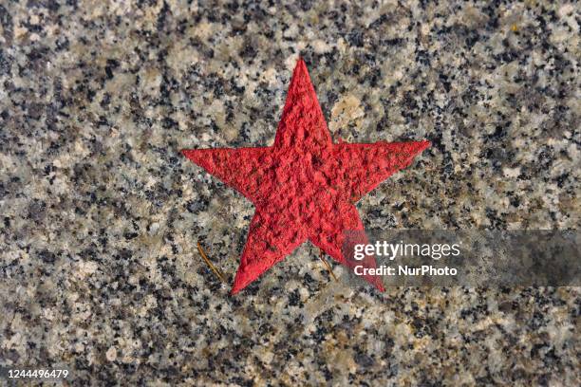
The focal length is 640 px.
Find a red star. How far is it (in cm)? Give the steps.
Location: (302, 182)
Edge pixels: (232, 290), (427, 142)
Size in pixels = √((427 − 232)² + (290 − 142)²) = 245 px
True size ≈ 8.8 cm
Distance = focal length × true size / size in pixels = 640 × 8.8 / 245 = 23.0 cm
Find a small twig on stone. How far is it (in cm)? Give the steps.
Location: (210, 263)
Edge pixels: (197, 242), (225, 283)
Size in pixels = √((225 − 197)² + (283 − 242)²) = 50 px
True size ≈ 1.8 cm
Distance = focal length × true size / size in pixels = 640 × 1.8 / 50 = 23.0 cm
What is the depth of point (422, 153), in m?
0.233
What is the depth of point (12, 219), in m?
0.240
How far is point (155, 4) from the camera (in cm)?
23.0
